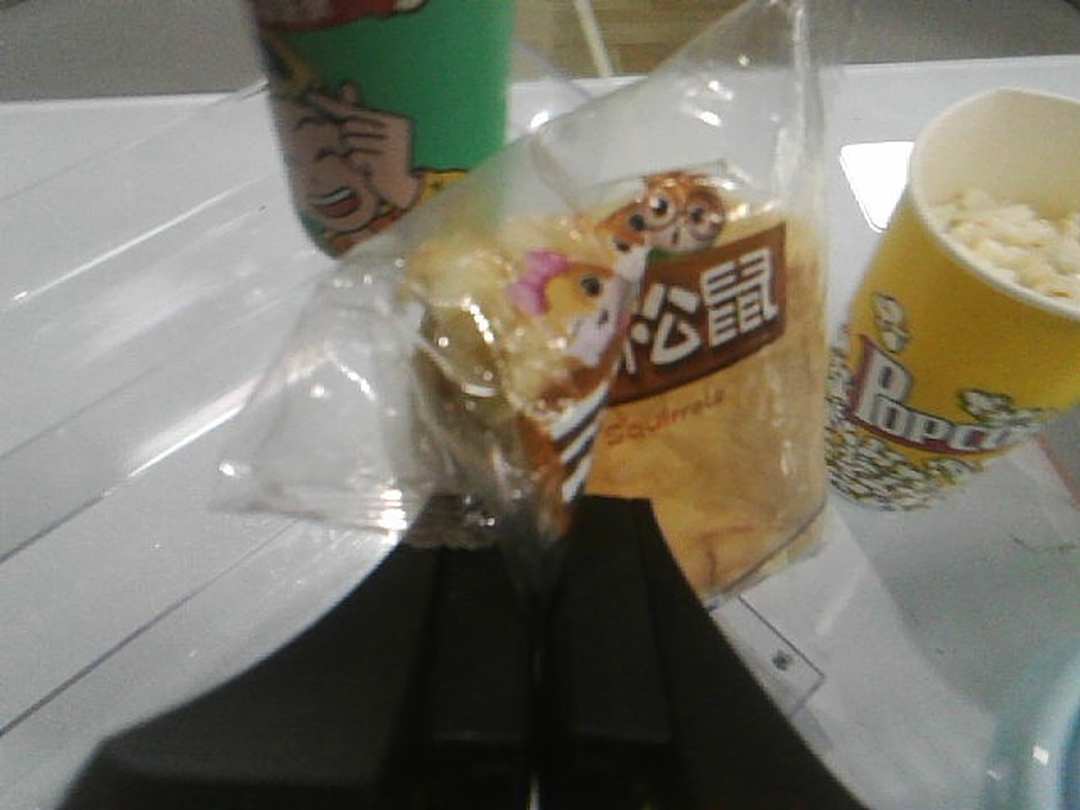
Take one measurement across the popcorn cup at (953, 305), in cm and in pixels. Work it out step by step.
Real size ≈ 17.4 cm
Edge pixels: (953, 108), (953, 490)
Apparent size = 490 − 108 = 382 px
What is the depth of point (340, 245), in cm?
23.1
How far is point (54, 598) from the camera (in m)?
0.377
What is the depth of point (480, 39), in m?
0.191
